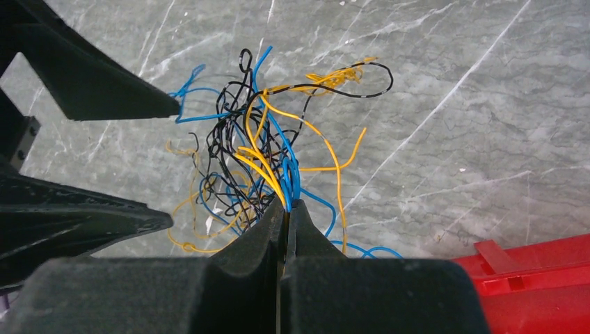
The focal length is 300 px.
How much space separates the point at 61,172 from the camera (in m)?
0.40

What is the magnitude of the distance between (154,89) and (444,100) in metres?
0.22

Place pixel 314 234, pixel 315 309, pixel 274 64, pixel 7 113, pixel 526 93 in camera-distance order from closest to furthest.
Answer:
pixel 315 309 < pixel 314 234 < pixel 7 113 < pixel 526 93 < pixel 274 64

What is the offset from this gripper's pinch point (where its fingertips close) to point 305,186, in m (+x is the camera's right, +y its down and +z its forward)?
(0.011, 0.001, 0.141)

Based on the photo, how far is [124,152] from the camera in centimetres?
36.5

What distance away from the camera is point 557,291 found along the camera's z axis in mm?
224

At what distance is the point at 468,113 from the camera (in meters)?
0.24

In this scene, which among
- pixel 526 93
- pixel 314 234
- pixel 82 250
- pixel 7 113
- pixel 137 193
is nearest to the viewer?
pixel 314 234

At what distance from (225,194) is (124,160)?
147mm

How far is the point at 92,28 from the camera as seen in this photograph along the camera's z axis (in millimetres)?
375

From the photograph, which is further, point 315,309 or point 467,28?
point 467,28

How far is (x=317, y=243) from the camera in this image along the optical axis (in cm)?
8.7

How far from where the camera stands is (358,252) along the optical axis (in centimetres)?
27.5

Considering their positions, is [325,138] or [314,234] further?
[325,138]

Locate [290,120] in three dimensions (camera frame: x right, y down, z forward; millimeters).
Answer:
(-10, -44, 293)

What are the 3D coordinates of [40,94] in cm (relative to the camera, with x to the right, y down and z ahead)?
(-36.1, -9.9, 41.3)

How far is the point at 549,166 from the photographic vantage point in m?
0.23

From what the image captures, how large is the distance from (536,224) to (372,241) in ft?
0.41

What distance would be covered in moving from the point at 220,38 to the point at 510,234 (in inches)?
12.65

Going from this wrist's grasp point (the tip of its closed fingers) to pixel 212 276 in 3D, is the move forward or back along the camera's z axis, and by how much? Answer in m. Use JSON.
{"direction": "back", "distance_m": 0.113}

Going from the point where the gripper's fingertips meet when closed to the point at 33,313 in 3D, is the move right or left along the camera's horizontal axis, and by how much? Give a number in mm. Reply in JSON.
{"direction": "left", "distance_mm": 21}

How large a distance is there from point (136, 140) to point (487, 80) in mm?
366

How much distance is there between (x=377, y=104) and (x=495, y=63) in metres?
0.10

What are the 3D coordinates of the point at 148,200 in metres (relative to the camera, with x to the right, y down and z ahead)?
(-0.179, 0.041, 0.355)

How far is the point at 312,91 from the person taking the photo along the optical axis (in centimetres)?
28.5

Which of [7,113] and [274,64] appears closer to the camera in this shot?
[7,113]

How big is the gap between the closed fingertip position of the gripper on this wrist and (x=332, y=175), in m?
0.14
